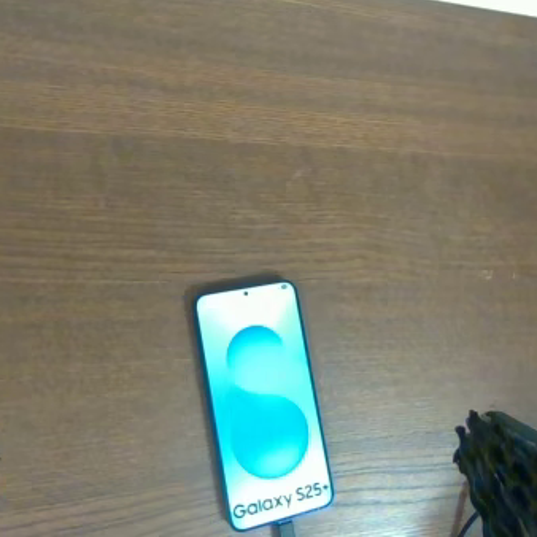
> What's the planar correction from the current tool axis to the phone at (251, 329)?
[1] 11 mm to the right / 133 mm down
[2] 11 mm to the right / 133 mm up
[1]
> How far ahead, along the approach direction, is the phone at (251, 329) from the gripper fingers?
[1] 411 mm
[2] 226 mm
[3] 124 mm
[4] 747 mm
[2]
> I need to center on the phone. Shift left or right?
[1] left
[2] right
[2]
